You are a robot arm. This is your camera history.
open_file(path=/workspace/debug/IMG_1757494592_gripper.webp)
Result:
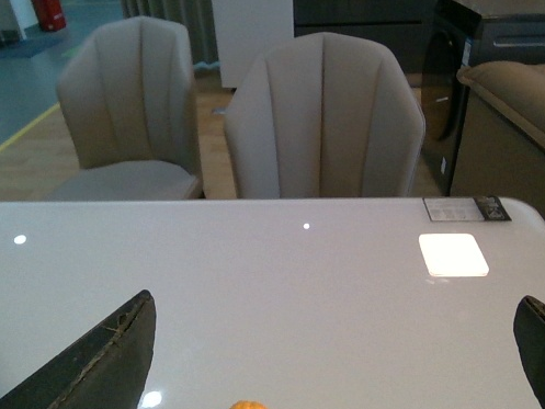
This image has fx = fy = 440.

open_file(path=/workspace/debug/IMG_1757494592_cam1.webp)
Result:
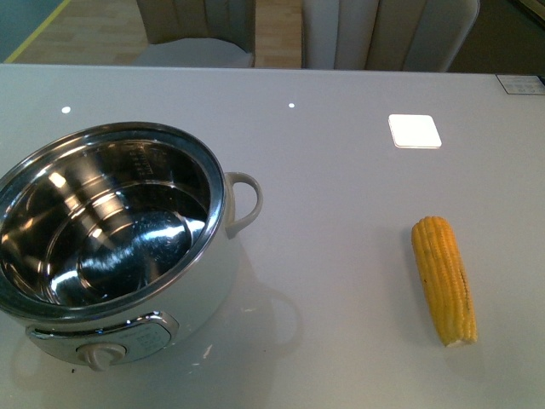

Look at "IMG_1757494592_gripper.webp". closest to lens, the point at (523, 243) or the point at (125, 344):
The point at (125, 344).
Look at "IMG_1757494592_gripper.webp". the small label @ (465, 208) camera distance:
75.5 centimeters.
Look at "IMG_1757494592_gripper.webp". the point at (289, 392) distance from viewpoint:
46.4 centimeters.
